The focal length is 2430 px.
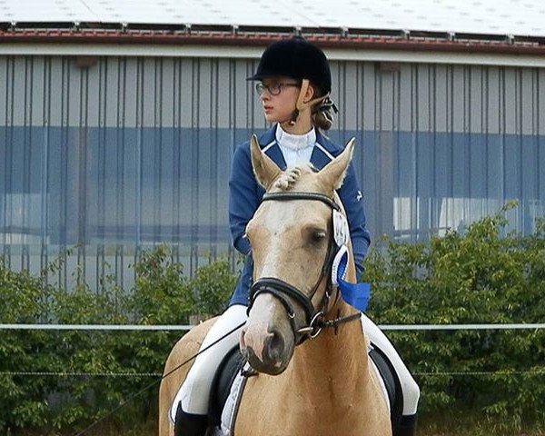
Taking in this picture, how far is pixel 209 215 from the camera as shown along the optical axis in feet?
110

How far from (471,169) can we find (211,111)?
155 inches

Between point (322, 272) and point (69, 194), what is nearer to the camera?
point (322, 272)

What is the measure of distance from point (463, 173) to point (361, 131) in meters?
1.64

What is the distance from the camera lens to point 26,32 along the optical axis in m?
33.4

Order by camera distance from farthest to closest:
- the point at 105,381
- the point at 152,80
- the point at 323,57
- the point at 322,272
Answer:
the point at 152,80 > the point at 105,381 > the point at 323,57 > the point at 322,272

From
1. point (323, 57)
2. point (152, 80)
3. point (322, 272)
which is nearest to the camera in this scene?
point (322, 272)

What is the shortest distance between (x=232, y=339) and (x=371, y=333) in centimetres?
64

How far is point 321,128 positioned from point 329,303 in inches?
79.5

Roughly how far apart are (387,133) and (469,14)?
20.2 feet

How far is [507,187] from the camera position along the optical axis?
34.8 meters

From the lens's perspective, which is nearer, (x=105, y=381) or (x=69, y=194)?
(x=105, y=381)

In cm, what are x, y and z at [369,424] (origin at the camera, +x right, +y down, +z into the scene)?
(35, 74, 875)

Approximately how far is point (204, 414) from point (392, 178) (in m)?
23.8

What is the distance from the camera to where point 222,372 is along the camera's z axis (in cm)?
1028

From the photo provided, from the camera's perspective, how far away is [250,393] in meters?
9.52

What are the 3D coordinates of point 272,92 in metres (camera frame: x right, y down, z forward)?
(0.00, -0.51, 9.92)

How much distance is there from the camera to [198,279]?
29.8 metres

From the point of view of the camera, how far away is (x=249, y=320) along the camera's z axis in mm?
7582

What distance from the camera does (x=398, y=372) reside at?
32.8 feet

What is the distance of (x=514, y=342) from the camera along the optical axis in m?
28.2

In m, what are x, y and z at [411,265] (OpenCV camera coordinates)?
(1.73, 0.60, 30.45)

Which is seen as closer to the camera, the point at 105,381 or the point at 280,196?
the point at 280,196
